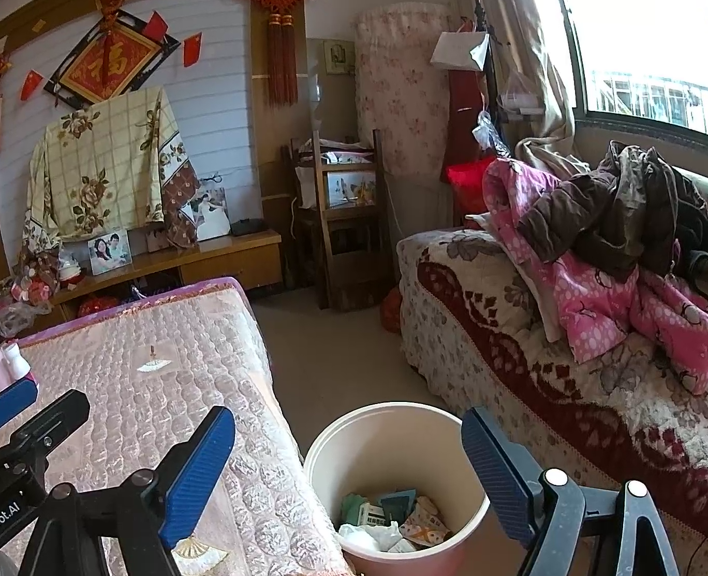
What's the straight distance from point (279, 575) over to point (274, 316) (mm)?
about 1504 millimetres
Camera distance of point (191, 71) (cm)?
about 134.6 centimetres
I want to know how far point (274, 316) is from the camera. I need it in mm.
about 1633 millimetres
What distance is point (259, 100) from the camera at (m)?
about 1.594 metres
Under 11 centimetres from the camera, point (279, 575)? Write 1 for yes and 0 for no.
0
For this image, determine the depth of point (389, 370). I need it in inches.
about 45.9 inches
